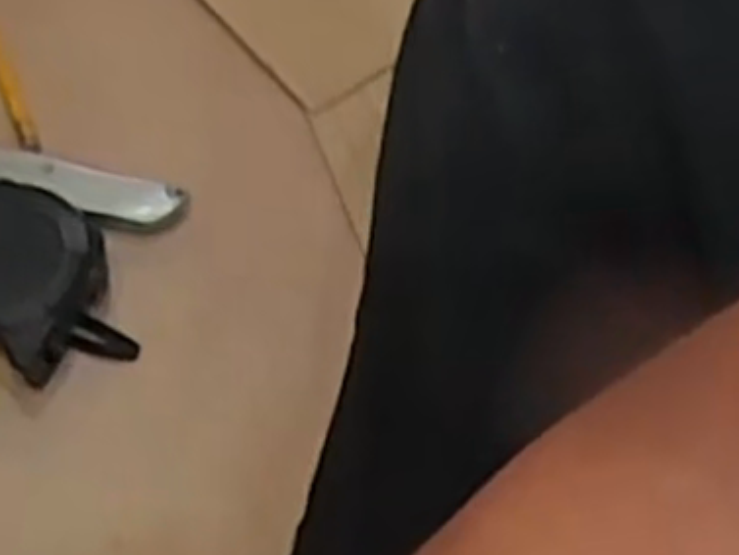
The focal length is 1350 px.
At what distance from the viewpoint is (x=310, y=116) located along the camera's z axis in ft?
2.475

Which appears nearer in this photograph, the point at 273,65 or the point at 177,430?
the point at 177,430

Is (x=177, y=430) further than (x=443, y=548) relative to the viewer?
Yes

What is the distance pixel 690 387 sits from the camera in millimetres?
293

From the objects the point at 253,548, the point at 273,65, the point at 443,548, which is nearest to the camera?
the point at 443,548

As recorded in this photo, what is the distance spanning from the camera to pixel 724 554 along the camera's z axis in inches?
11.39

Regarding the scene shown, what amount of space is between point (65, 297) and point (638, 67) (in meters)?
0.314

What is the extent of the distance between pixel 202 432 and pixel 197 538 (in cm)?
5.1

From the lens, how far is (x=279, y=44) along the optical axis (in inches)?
31.13

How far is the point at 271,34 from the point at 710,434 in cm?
56.5

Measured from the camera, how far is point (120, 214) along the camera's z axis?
2.309 ft

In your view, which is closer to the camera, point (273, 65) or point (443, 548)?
point (443, 548)

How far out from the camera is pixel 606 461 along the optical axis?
0.295m

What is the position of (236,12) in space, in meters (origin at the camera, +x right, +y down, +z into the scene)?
(-0.081, -0.161, 0.816)

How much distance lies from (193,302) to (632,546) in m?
0.434

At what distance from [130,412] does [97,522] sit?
57 millimetres

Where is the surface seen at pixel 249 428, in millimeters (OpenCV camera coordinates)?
(-56, 71, 648)

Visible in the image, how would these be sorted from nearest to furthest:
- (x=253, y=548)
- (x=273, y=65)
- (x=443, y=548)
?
(x=443, y=548)
(x=253, y=548)
(x=273, y=65)

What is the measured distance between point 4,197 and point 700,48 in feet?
1.237

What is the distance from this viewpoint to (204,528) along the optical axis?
62.8 centimetres

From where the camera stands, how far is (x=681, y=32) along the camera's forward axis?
0.450 m

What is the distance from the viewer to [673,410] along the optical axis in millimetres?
292

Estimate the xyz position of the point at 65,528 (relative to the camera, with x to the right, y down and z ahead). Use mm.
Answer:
(-137, 113, 627)
